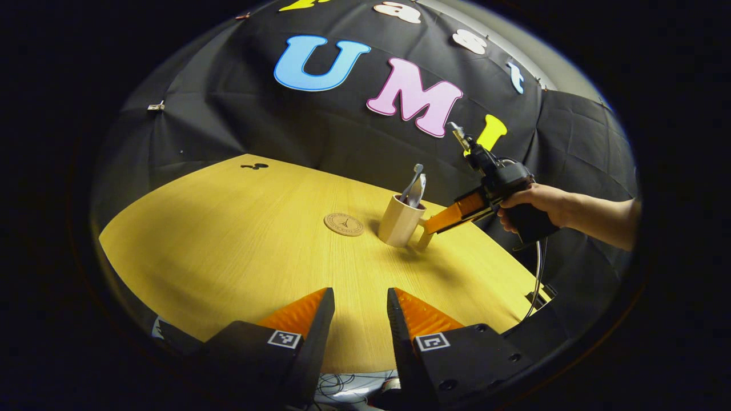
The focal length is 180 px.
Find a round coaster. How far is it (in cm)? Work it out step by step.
Location: (341, 223)
Opposite edges: (324, 217), (363, 230)
Apparent size = √((363 - 324)² + (230 - 217)²) = 41 px
Physical size ≈ 9.1 cm
Distance = focal length × physical size / apparent size = 180 × 9.1 / 41 = 40.0 cm
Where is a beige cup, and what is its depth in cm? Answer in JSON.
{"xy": [402, 218], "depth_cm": 36.2}
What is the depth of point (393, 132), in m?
0.648
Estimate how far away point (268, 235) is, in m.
0.267
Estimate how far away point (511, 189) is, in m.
0.204
